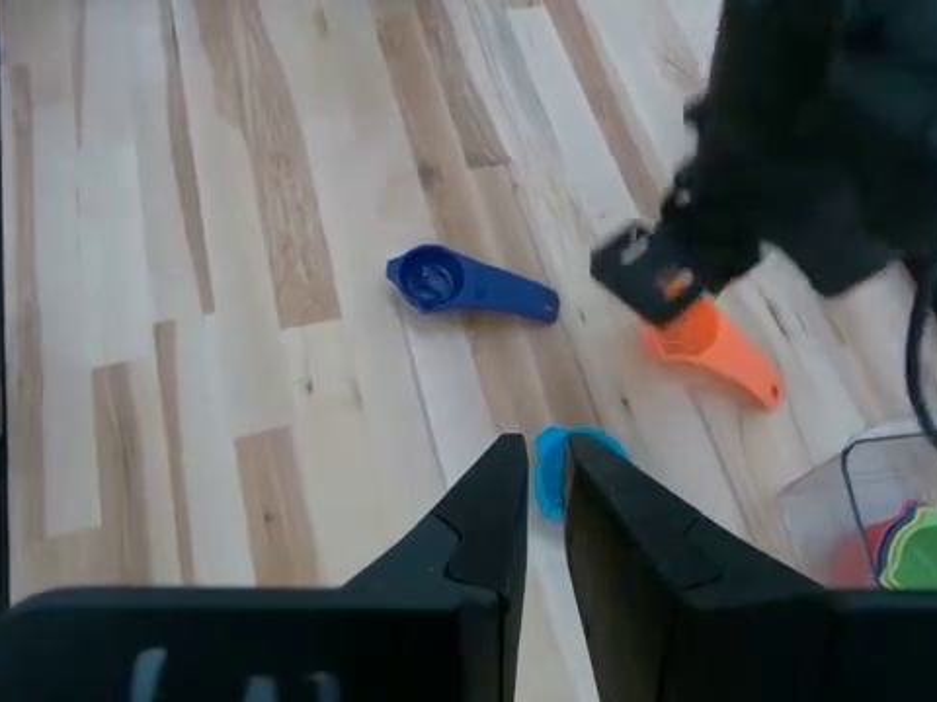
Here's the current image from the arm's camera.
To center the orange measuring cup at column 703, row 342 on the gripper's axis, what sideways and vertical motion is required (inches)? 6.1 inches to the right / 4.1 inches down
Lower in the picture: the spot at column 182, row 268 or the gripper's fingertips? the gripper's fingertips
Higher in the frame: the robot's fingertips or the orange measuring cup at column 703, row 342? the orange measuring cup at column 703, row 342
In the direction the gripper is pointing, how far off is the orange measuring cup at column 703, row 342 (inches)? roughly 14.1 inches
